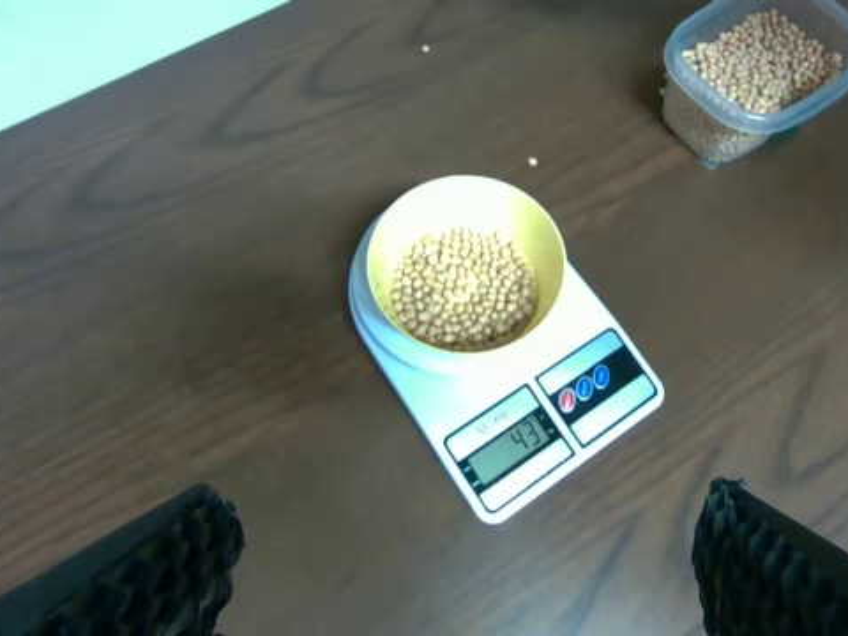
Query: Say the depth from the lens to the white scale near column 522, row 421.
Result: approximately 37.5 centimeters
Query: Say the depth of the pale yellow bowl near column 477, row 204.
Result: approximately 38.0 centimeters
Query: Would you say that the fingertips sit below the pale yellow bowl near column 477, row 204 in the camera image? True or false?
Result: true
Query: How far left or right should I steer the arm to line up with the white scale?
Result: 3.2 centimeters right
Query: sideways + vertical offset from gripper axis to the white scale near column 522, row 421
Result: 3.2 centimeters right, 15.2 centimeters down
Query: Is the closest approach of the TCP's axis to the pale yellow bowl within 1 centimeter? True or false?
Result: false
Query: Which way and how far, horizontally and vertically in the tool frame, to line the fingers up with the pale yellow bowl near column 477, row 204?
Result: 0.3 centimeters right, 2.7 centimeters down
